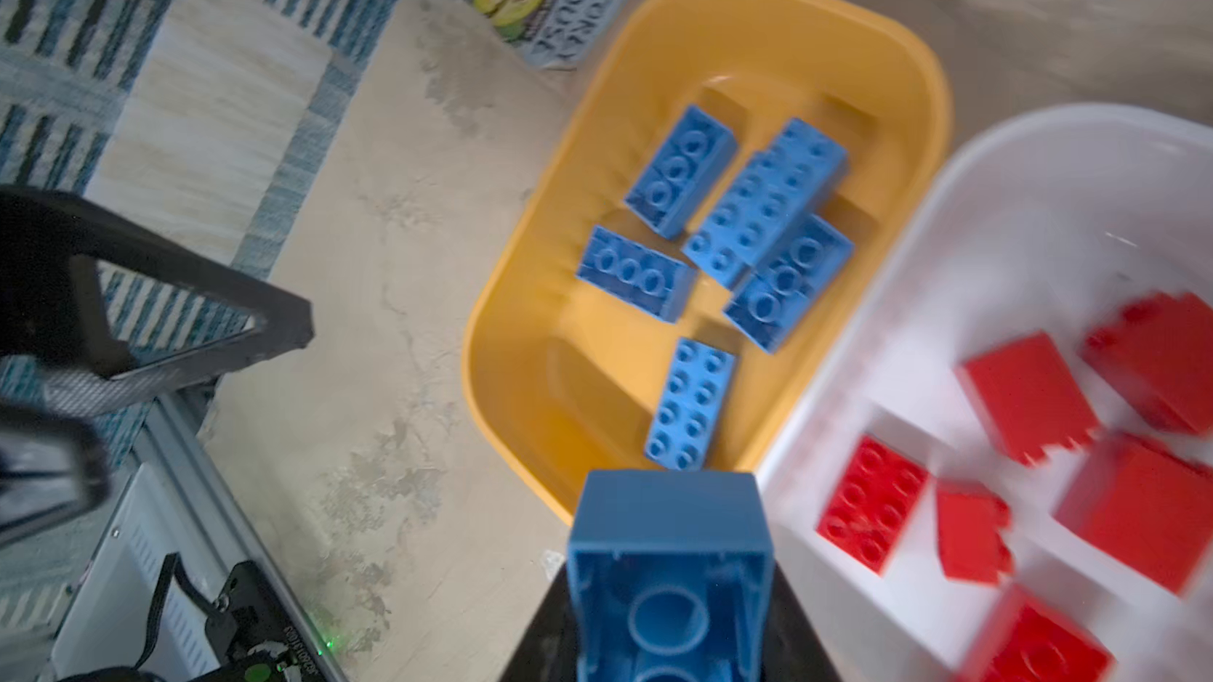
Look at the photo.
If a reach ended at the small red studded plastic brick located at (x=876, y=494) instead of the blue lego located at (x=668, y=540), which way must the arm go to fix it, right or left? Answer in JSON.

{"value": "left"}

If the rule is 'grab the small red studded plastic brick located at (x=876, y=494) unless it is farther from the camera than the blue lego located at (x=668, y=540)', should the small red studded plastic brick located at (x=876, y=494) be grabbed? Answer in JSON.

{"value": "no"}

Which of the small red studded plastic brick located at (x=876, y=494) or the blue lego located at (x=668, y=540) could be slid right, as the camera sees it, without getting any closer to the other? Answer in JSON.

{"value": "the small red studded plastic brick"}

